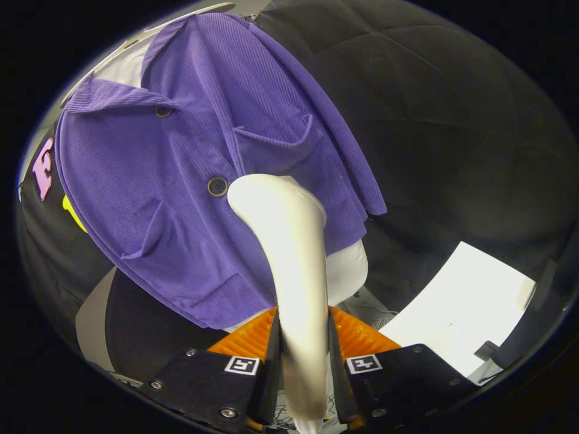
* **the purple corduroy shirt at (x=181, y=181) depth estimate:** 180mm
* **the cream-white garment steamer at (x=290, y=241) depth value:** 120mm
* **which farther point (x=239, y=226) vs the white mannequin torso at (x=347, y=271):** the white mannequin torso at (x=347, y=271)
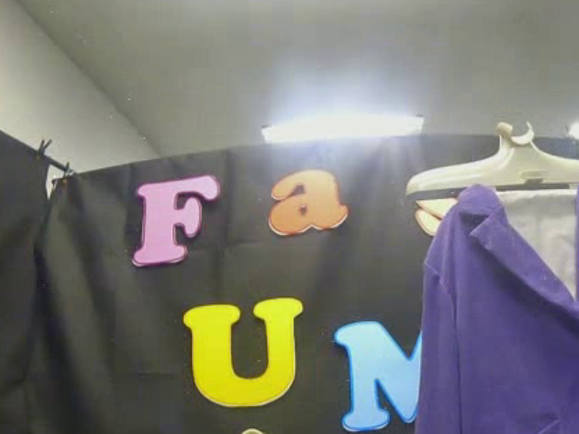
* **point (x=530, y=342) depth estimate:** 488mm
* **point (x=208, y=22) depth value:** 2195mm
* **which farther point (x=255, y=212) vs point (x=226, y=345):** point (x=255, y=212)
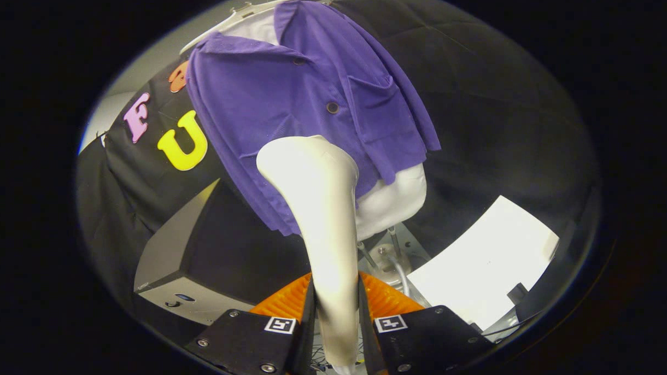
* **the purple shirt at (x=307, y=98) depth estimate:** 237mm
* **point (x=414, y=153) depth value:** 285mm
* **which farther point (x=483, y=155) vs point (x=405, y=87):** point (x=483, y=155)
